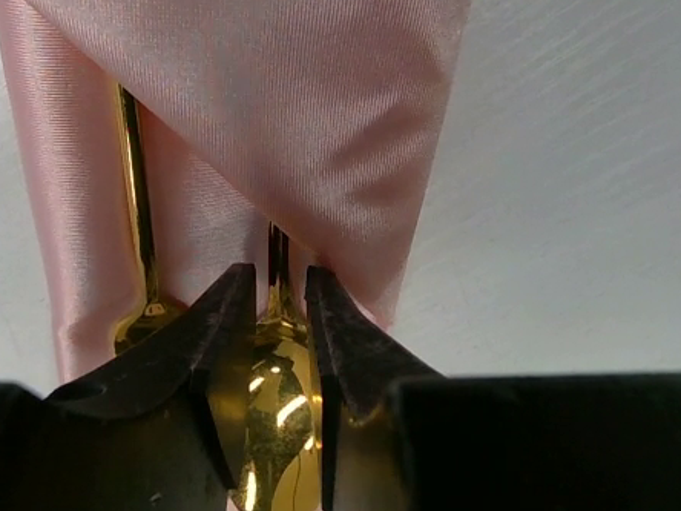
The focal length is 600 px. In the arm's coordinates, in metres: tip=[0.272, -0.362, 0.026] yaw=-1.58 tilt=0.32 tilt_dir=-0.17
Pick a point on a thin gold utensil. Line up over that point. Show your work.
Thin gold utensil: pixel (276, 496)
Spot straight below the gripper: (279, 263)
Error right in the picture: about -0.003 m
Error up in the picture: about -0.035 m
Picture right, in the arm's axes = (cos(yaw), sin(yaw)) = (cos(-1.58), sin(-1.58)) = (-0.009, -1.000)
Picture up, in the arm's axes = (-sin(yaw), cos(yaw)) = (1.000, -0.009)
Move = error right * picture right + error up * picture up = -0.003 * (-0.009, -1.000) + (-0.035) * (1.000, -0.009) = (-0.035, 0.003) m
Target = tip + move = (0.272, -0.362) + (-0.035, 0.003) = (0.237, -0.359) m
Length of the move = sqrt((-0.035)^2 + 0.003^2) = 0.035 m
Already lined up (within 0.02 m)? 0.035 >= 0.02, so no
